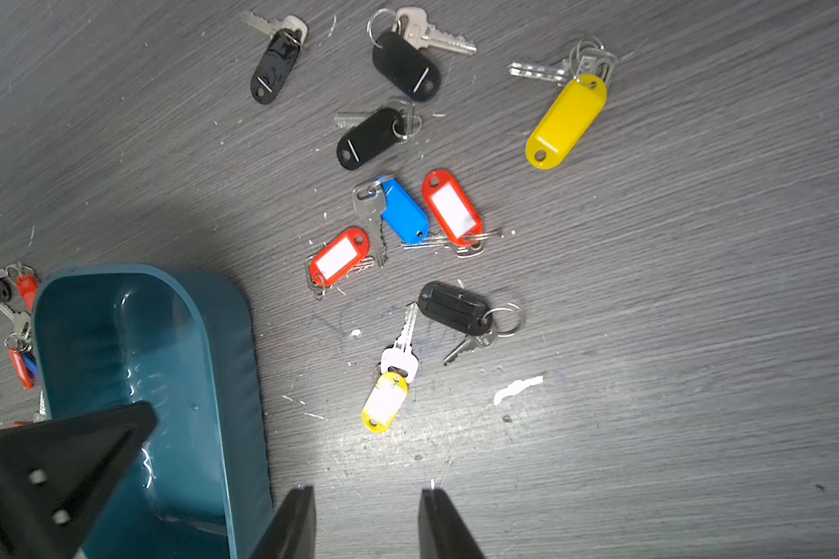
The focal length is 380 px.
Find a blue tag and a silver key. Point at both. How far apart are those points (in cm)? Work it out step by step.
Blue tag: pixel (403, 215), depth ≈ 24.9 cm
Silver key: pixel (422, 35), depth ≈ 23.4 cm
Difference across the image ≈ 10.1 cm
Depth difference = 24.9 - 23.4 = 1.5 cm
Straight-line distance = √(difference across the image² + depth difference²) = √(10.1² + 1.5²) = 10.2 cm
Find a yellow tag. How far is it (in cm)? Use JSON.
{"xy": [391, 388], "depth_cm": 27.1}
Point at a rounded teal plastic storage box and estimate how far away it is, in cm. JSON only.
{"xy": [141, 331], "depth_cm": 33.4}
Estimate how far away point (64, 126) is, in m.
0.348
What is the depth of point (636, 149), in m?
0.207
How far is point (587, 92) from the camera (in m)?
0.205
